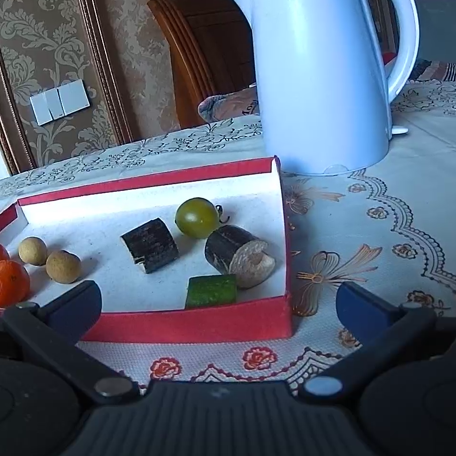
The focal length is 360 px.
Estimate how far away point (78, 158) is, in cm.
64.3
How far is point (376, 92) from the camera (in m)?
0.348
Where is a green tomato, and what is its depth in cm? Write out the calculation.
Location: (195, 214)
Endpoints: (182, 232), (211, 203)
Apparent size = sqrt((211 - 182)**2 + (232 - 203)**2) = 41 px
Real size ~ 3.3 cm
Depth = focal length * real size / apparent size = 360 * 3.3 / 41 = 29.0 cm
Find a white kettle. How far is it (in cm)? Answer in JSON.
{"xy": [326, 91], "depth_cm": 34.0}
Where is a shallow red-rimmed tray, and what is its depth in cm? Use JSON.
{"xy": [84, 220], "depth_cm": 38.2}
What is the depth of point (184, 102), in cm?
127.2
